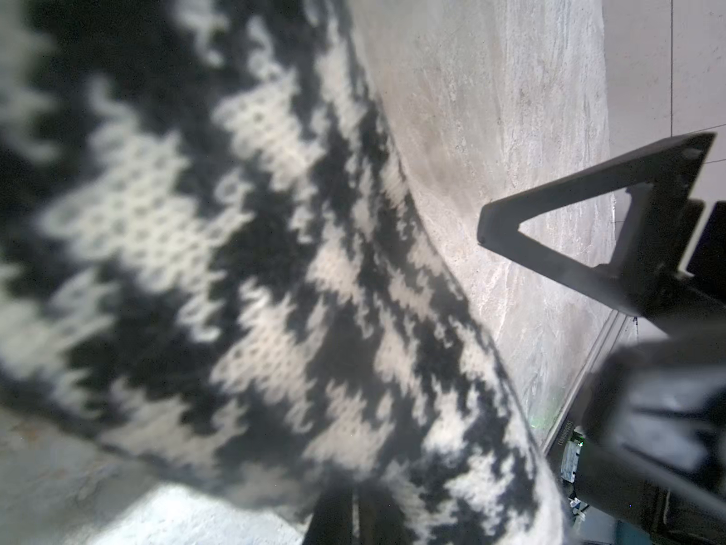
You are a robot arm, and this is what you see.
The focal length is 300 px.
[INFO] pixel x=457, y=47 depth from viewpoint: 17.9 centimeters.
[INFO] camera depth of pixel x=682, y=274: 13.7 centimeters.
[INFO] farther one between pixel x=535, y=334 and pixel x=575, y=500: Pixel x=575, y=500.
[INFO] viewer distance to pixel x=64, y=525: 8.1 centimeters.
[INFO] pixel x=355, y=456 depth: 7.8 centimeters.
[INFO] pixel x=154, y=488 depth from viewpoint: 9.4 centimeters.
